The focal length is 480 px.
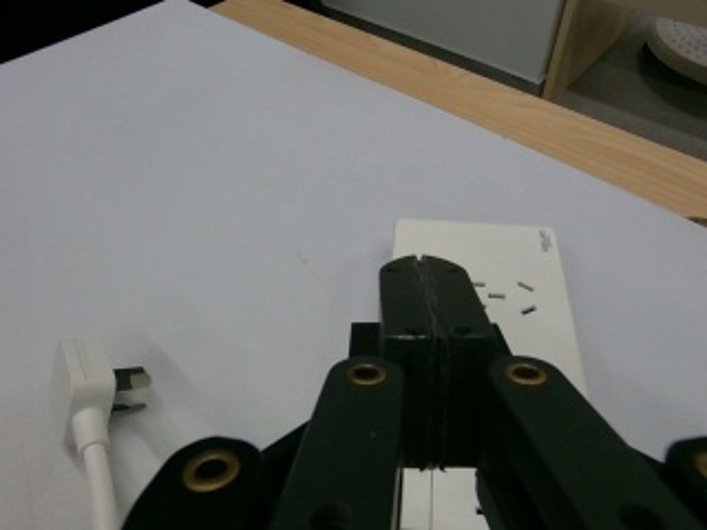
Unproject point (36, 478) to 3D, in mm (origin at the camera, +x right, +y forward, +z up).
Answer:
(-131, 205, -89)

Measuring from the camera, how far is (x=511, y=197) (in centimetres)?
30.0

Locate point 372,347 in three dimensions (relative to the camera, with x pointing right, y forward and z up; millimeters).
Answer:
(4, 87, -15)

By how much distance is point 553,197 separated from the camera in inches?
11.72

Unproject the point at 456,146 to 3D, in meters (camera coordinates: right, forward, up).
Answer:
(0.073, 0.336, 0.084)

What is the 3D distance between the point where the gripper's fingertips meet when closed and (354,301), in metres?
0.144

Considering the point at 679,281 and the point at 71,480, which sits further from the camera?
the point at 679,281

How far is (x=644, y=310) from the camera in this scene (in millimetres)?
242

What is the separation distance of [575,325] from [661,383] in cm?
4.5

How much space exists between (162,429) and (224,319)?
6.0 centimetres

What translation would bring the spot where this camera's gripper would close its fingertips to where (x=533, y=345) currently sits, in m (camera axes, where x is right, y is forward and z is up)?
(0.064, 0.093, -0.029)

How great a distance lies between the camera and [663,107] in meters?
1.411

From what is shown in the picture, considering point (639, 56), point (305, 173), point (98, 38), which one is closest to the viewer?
point (305, 173)

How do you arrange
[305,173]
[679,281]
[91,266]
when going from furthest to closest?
[305,173], [91,266], [679,281]

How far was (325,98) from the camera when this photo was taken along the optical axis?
38.5 centimetres

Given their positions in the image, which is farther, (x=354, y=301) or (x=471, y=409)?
(x=354, y=301)

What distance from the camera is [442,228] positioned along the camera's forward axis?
0.252m

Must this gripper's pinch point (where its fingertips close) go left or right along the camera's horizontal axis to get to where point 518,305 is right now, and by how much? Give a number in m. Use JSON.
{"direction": "right", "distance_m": 0.062}

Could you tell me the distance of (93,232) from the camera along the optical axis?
297mm

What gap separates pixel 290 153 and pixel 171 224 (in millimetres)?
95

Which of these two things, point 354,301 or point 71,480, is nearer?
point 71,480

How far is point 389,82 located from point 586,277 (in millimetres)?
261

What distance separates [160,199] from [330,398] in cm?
28.2

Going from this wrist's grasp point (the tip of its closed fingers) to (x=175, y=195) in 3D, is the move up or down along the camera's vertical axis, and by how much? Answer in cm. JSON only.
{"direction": "up", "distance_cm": 5.2}

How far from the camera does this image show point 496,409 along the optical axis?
6.8cm

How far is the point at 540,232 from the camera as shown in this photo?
24.6 cm

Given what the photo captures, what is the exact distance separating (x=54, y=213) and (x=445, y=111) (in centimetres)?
29.5
